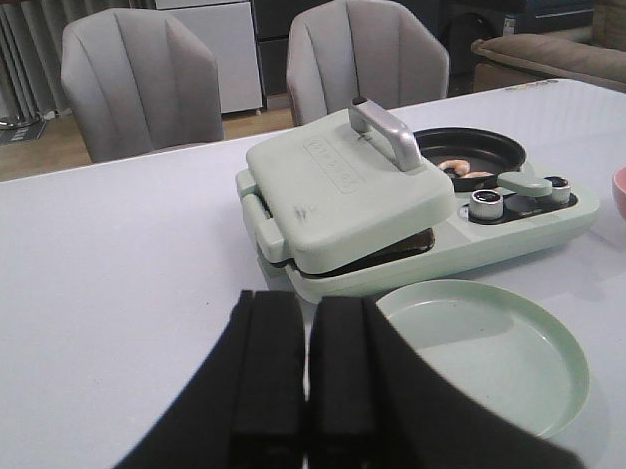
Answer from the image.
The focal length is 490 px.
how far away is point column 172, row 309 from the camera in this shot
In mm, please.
521 mm

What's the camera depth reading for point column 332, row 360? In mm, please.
93 mm

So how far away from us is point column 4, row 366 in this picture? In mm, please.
467 mm

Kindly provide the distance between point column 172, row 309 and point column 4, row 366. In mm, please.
157 mm

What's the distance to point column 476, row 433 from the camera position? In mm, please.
67 mm

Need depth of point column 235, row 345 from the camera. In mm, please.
92 mm

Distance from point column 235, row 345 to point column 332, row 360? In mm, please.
18 mm

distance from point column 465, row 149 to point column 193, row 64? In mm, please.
1217 mm

